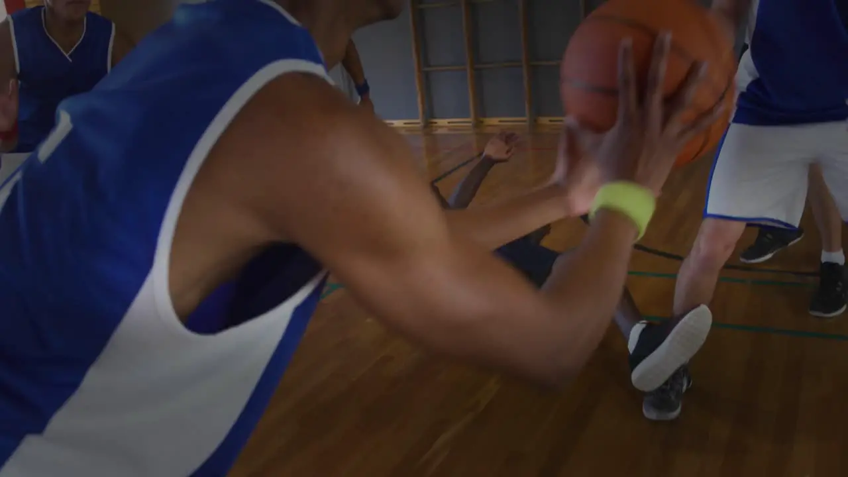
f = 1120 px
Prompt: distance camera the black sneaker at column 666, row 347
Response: about 2.49 meters

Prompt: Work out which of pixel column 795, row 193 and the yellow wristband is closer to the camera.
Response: the yellow wristband

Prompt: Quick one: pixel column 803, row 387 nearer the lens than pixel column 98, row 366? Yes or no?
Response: no

